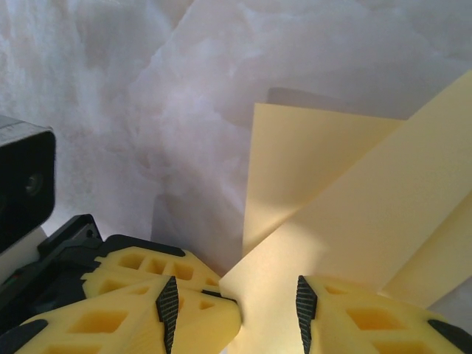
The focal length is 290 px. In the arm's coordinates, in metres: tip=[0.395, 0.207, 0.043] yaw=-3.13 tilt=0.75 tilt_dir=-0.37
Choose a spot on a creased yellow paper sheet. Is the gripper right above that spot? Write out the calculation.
Creased yellow paper sheet: at (304, 147)
Spot straight below the gripper: (281, 260)
Error right in the picture ≈ 0.005 m
Error up in the picture ≈ 0.043 m
Picture right, in the arm's axes = (cos(yaw), sin(yaw)) = (cos(-3.13), sin(-3.13)) = (-1.000, -0.012)
Picture up, in the arm's axes = (-sin(yaw), cos(yaw)) = (0.012, -1.000)
Move = error right × picture right + error up × picture up = 0.005 × (-1.000, -0.012) + 0.043 × (0.012, -1.000) = (-0.004, -0.043) m
New position = tip + move = (0.395, 0.207) + (-0.004, -0.043) = (0.391, 0.164) m
Length of the move = √((-0.004)² + (-0.043)²) = 0.043 m
Lined up (within 0.02 m)? 0.043 ≥ 0.02, so no
